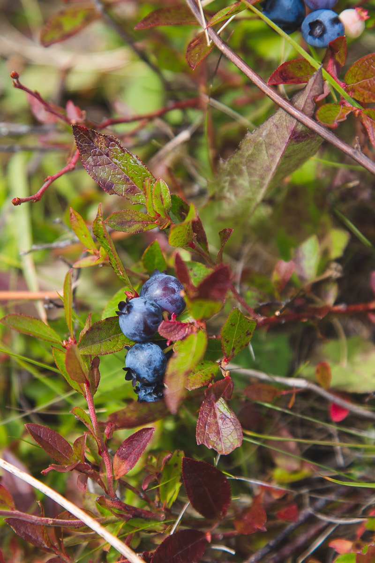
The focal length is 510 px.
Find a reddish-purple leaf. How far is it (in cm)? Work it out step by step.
Position in the image: (112, 164)
Edges: (73, 127), (145, 199)
Size in pixels = √((145 − 73)² + (199 − 127)²) = 102 px
Real size ≈ 2.1 cm
Depth = focal length × real size ÷ size in pixels = 510 × 2.1 ÷ 102 = 10.5 cm
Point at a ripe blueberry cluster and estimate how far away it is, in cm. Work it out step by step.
Position in the image: (145, 328)
Edges: (139, 401), (157, 270)
Size in pixels = √((157 − 139)² + (401 − 270)²) = 132 px
Real size ≈ 2.6 cm
Depth = focal length × real size ÷ size in pixels = 510 × 2.6 ÷ 132 = 10.0 cm
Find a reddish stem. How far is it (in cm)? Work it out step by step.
Position in the image: (101, 442)
Edges: (86, 382), (115, 499)
Size in pixels = √((115 − 86)² + (499 − 382)²) = 121 px
Real size ≈ 2.5 cm
Depth = focal length × real size ÷ size in pixels = 510 × 2.5 ÷ 121 = 10.5 cm
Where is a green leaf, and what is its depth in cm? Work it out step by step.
Position in the image: (267, 156)
Edges: (219, 213), (322, 79)
Size in pixels = √((322 − 219)² + (213 − 79)²) = 169 px
Real size ≈ 4.1 cm
Depth = focal length × real size ÷ size in pixels = 510 × 4.1 ÷ 169 = 12.4 cm
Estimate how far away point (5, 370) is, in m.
0.170
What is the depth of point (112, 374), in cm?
13.7
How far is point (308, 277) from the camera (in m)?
0.139
